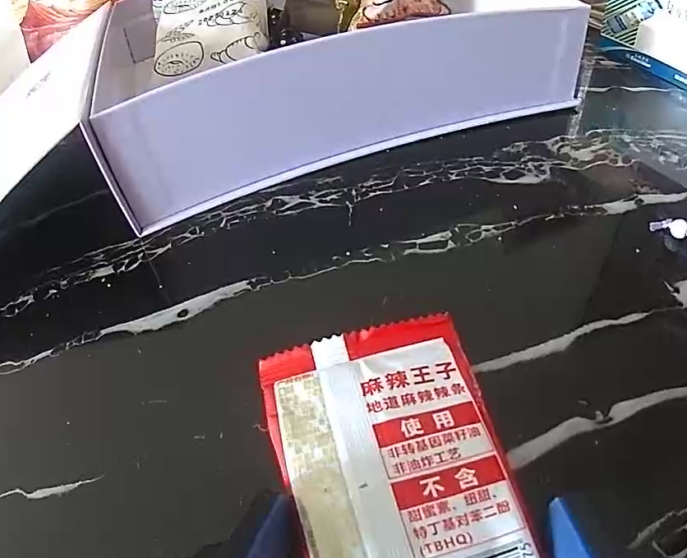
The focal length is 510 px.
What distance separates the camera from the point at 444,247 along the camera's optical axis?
17.9 cm

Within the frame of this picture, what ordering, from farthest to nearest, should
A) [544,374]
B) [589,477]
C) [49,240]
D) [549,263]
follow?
1. [49,240]
2. [549,263]
3. [544,374]
4. [589,477]

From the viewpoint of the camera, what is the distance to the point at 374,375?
13.6 centimetres

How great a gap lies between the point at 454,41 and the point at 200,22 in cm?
13.9

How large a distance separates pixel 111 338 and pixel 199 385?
0.04 m

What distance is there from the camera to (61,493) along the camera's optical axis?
13.2cm

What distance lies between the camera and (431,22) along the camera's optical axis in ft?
0.61

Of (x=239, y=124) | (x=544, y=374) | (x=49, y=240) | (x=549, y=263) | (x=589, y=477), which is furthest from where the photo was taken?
(x=49, y=240)

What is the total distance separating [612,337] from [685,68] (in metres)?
0.23

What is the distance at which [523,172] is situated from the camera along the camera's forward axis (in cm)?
20.5

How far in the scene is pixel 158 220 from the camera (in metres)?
0.20

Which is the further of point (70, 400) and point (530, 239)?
point (530, 239)

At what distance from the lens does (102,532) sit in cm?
12.3

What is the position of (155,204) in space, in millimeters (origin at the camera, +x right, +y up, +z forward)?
(-78, 33, 198)

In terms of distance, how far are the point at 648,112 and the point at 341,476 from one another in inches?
10.17

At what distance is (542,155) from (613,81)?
116 millimetres

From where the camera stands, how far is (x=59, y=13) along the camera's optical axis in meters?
0.31

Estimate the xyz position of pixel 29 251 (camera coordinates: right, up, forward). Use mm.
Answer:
(-155, 19, 214)

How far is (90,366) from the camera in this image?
6.42 inches

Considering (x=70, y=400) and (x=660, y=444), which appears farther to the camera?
(x=70, y=400)

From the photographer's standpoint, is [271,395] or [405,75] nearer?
[271,395]

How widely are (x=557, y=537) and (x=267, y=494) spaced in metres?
0.07

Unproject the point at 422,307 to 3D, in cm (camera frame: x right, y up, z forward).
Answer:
(2.6, -0.9, 16.2)
